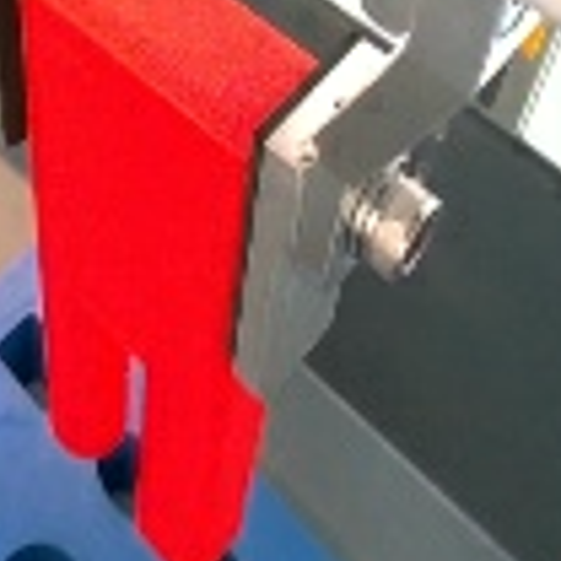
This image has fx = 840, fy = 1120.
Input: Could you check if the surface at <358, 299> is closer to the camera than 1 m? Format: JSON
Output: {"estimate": true}
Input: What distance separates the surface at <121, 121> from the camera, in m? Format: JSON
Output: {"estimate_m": 0.127}
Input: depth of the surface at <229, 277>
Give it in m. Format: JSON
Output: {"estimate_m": 0.128}
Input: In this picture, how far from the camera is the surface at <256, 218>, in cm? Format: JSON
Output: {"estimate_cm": 11.8}
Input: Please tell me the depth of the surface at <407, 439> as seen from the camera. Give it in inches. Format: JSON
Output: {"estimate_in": 19.6}
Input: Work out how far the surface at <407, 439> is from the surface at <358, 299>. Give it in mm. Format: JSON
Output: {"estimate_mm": 68}
